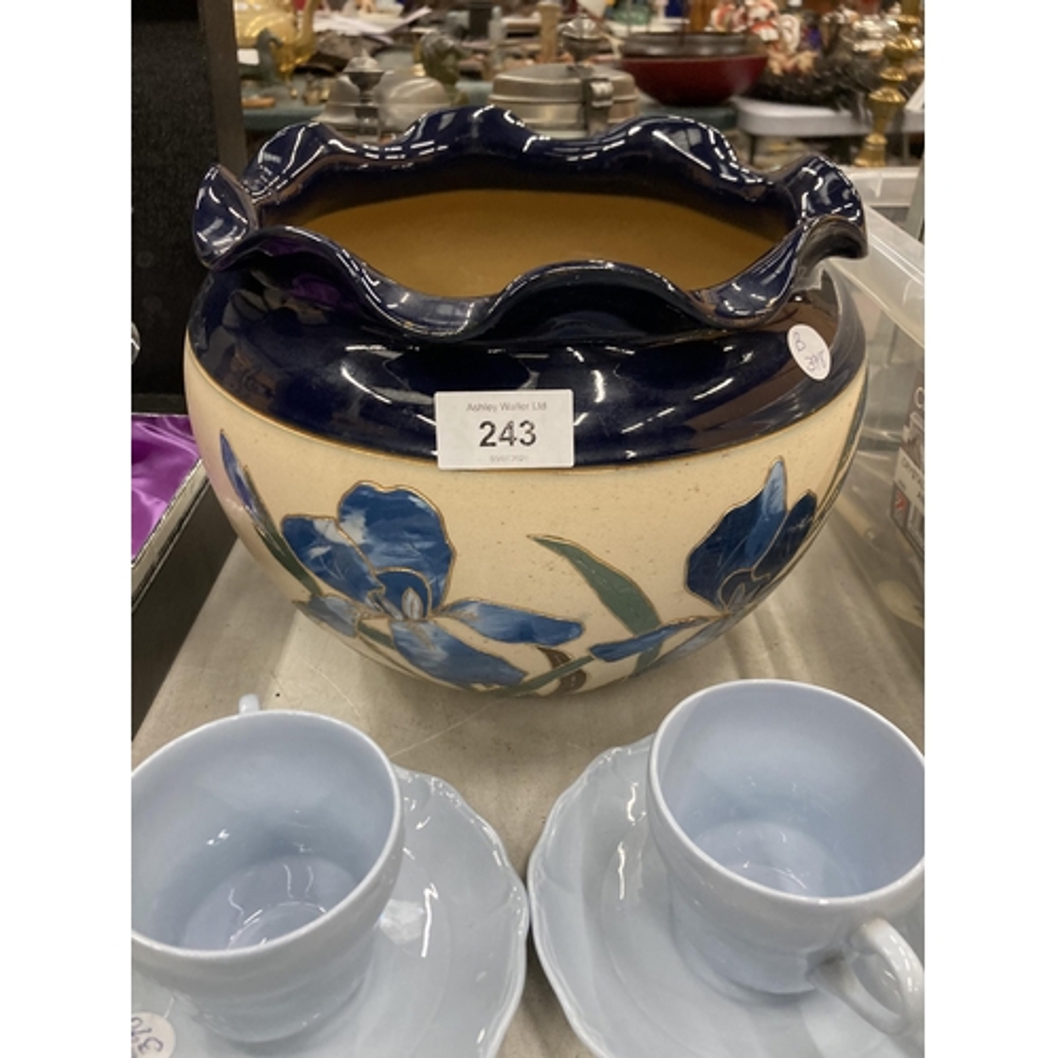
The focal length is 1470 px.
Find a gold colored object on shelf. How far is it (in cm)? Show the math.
Pixel: (889, 94)
Endpoints: (866, 168), (910, 15)
Size in the image = √((910 - 866)² + (168 - 15)²) = 159 px
True size ≈ 12.8 cm
Depth = focal length × true size / size in the image = 1470 × 12.8 / 159 = 118.3 cm
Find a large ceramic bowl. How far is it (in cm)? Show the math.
Pixel: (511, 337)
Endpoints: (187, 375), (860, 400)
Size in the image = √((860 - 187)² + (400 - 375)²) = 673 px
True size ≈ 24.7 cm
Depth = focal length × true size / size in the image = 1470 × 24.7 / 673 = 54.0 cm
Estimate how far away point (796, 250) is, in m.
0.508
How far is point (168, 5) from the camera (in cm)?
78.5
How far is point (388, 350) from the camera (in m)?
0.517
